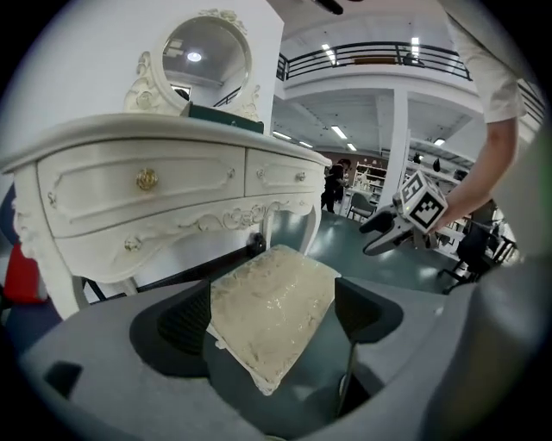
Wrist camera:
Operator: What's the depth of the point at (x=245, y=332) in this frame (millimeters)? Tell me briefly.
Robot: The depth of the point at (x=245, y=332) is 188 mm.
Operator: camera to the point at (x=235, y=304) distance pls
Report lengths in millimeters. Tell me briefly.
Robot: From the viewpoint of this photo, the point at (x=235, y=304) is 240 mm away.
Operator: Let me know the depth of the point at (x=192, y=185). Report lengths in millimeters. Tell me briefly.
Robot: From the viewpoint of this photo, the point at (x=192, y=185) is 214 mm away.
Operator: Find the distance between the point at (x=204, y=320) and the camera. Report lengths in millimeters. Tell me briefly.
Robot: The estimated depth of the point at (x=204, y=320) from the camera is 81 mm.
